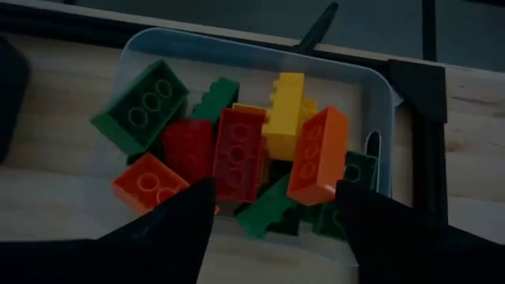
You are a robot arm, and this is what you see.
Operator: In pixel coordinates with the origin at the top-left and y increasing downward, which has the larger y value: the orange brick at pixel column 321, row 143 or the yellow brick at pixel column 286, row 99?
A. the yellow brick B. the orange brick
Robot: B.
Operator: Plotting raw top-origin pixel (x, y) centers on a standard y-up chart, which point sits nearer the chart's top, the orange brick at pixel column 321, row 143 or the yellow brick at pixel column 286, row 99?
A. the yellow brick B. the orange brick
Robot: B.
